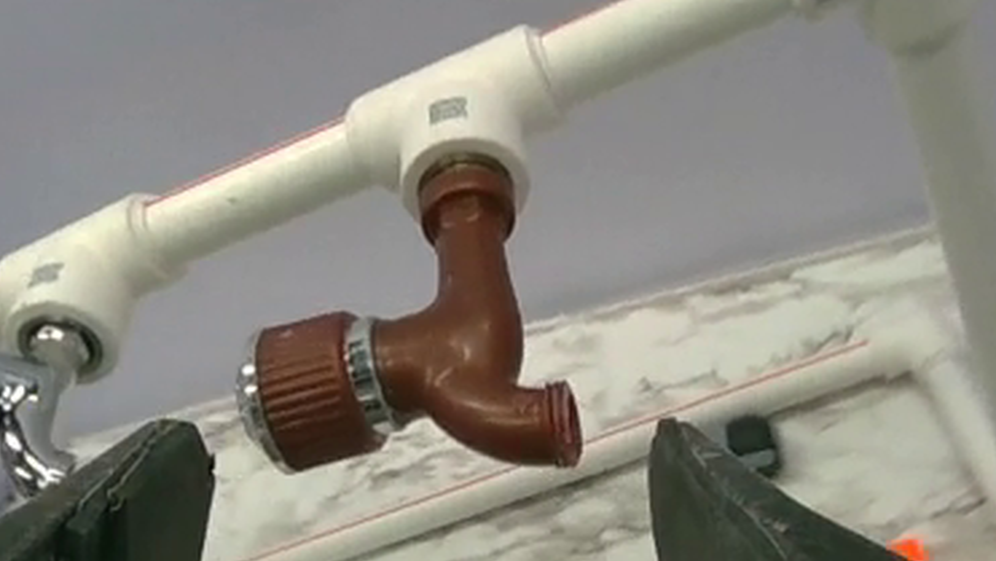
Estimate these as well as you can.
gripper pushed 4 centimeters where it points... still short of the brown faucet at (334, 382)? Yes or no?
yes
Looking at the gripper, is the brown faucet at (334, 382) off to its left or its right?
left
